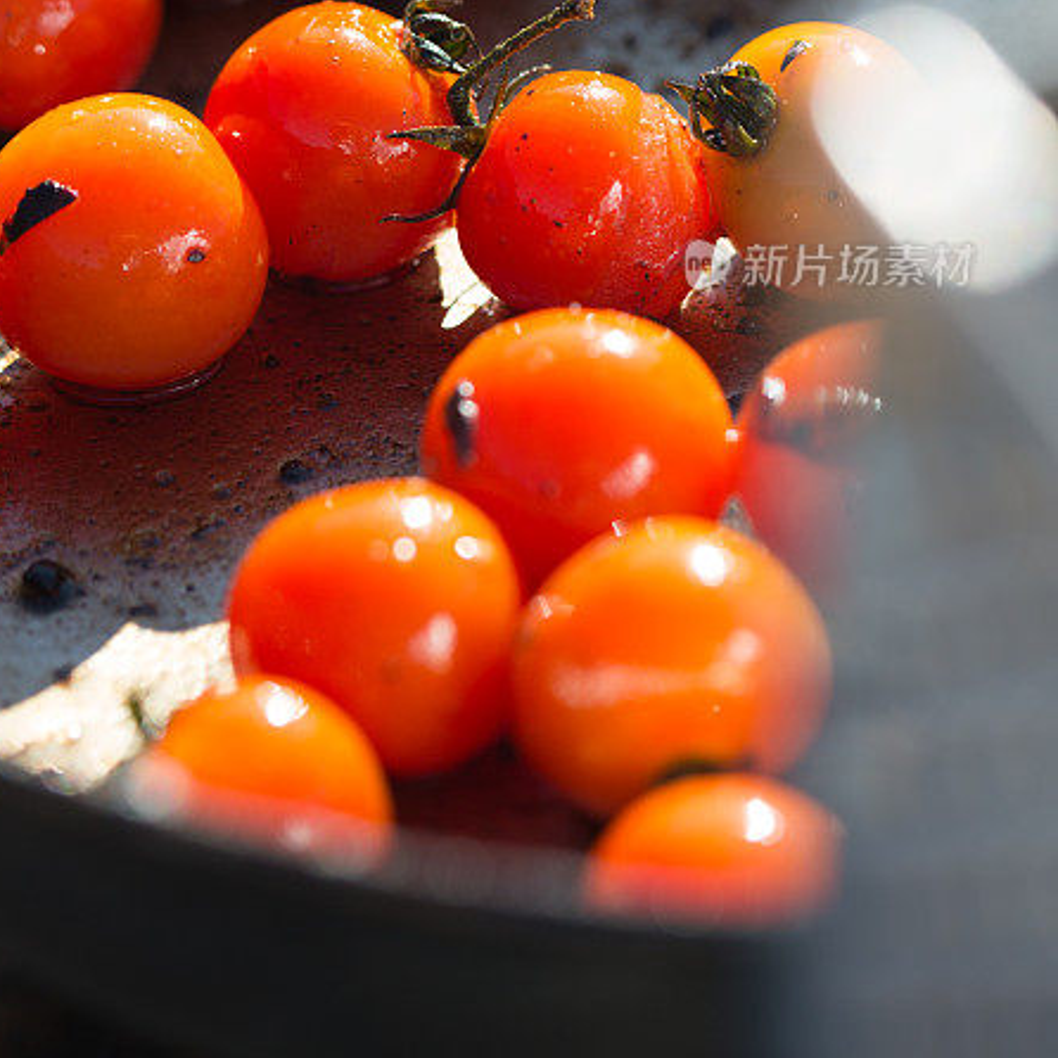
<question>the depth at the tomato calyx near (473, 79)?
A: 618 millimetres
B: 281 millimetres
C: 1356 millimetres
D: 2979 millimetres</question>
<answer>B</answer>
<question>farther from camera: the surface at (10, 51) than the cherry tomato near (667, 663)?
A: Yes
B: No</question>
<answer>A</answer>
<question>which is nearer, the surface at (243, 444) or the surface at (359, 900)
A: the surface at (243, 444)
B: the surface at (359, 900)</question>
<answer>B</answer>
<question>How far into the scene is the surface at (126, 496), counting from the camera?
A: 153 millimetres
B: 84 millimetres
C: 277 millimetres
D: 504 millimetres</question>
<answer>C</answer>
